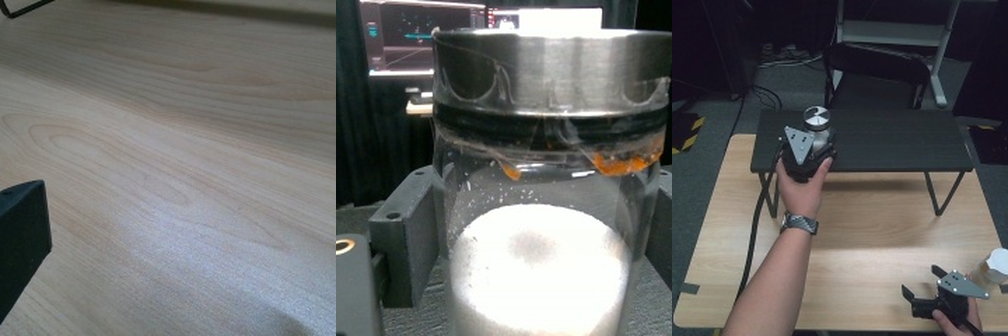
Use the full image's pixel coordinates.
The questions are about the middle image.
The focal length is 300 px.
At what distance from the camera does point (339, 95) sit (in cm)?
203.2

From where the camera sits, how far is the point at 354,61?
2.001 meters

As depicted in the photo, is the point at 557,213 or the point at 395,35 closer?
the point at 557,213

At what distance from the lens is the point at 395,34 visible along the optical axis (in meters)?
1.845

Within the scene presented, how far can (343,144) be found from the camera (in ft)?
7.001

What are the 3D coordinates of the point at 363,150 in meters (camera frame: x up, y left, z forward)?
(0.125, 1.009, 2.185)

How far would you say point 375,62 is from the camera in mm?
1855

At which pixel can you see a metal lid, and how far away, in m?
(553, 79), 0.054 m

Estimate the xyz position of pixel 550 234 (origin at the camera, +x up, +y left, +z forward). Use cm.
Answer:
(-1.5, -1.0, 6.7)

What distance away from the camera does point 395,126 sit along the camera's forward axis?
219.7 cm

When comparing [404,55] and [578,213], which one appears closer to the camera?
[578,213]

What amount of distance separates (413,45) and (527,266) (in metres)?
2.072

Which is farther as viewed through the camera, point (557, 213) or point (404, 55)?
point (404, 55)

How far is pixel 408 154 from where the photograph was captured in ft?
7.522

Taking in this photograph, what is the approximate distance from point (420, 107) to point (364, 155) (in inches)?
34.03

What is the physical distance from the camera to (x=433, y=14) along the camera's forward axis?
188.5 centimetres

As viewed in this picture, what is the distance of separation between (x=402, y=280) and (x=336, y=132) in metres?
2.327
